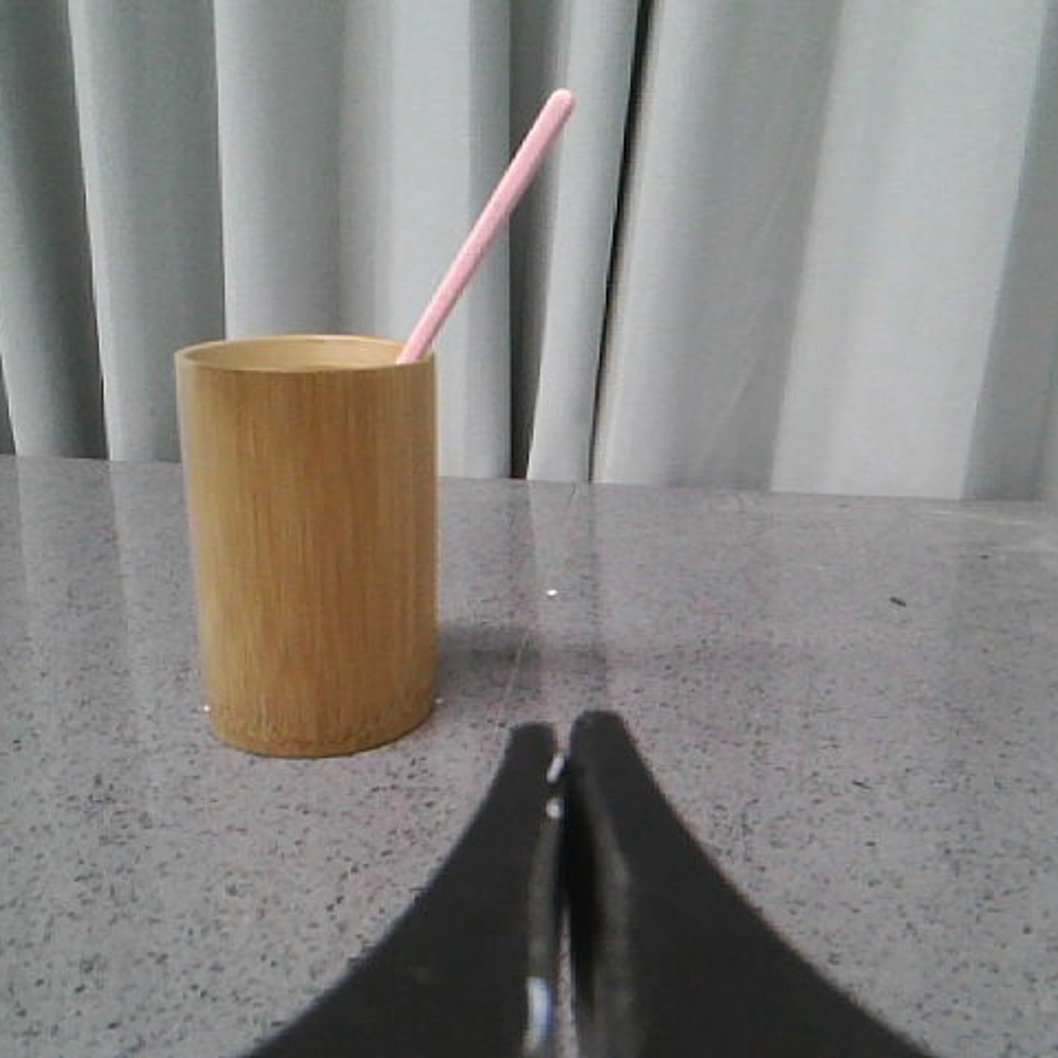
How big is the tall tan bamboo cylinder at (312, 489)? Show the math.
Actual size ≈ 14.8 cm
Edges: (302, 335), (331, 753)
Size in pixels = √((331 - 302)² + (753 - 335)²) = 419 px
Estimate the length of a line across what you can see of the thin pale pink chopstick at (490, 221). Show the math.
Actual size ≈ 9.7 cm
Edges: (408, 363), (568, 91)
Size in pixels = √((568 - 408)² + (363 - 91)²) = 316 px
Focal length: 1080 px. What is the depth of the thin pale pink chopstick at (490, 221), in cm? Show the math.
Distance = focal length × actual size / size in pixels = 1080 × 9.7 / 316 = 33.2 cm
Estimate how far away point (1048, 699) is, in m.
0.411
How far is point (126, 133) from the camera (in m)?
0.677
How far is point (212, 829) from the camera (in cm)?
31.6
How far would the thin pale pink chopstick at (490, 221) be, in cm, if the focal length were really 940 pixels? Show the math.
Distance = focal length × actual size / size in pixels = 940 × 9.7 / 316 = 28.9 cm
